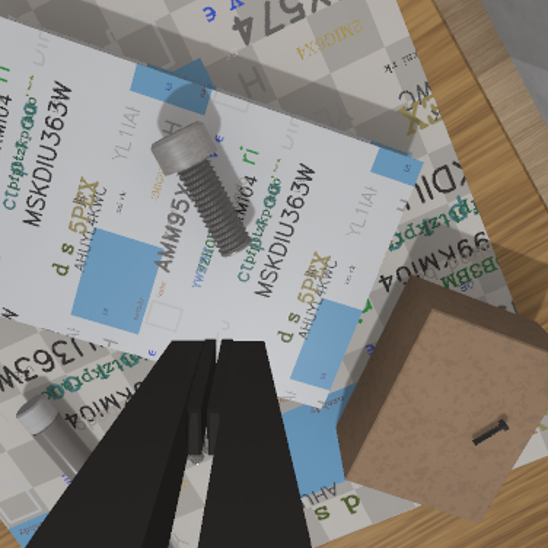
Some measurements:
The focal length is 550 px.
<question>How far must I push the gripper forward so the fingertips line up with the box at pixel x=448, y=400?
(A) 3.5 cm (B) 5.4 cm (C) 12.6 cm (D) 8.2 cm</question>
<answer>(C)</answer>
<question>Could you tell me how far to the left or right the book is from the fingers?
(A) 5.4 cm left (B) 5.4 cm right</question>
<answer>(A)</answer>
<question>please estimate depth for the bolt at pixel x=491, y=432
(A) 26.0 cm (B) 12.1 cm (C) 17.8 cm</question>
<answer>(A)</answer>
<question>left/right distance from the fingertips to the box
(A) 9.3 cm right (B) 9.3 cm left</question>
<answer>(A)</answer>
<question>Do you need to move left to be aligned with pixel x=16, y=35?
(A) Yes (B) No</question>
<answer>(A)</answer>
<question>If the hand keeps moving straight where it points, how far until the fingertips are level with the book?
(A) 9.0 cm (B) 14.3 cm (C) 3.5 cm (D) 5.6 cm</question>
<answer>(B)</answer>
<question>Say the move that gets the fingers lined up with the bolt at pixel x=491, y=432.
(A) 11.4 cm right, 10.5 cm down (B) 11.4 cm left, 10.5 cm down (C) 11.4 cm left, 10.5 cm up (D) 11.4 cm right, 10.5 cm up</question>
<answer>(A)</answer>
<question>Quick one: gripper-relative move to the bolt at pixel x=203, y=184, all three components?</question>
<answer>1.8 cm left, 1.4 cm up, 12.5 cm forward</answer>
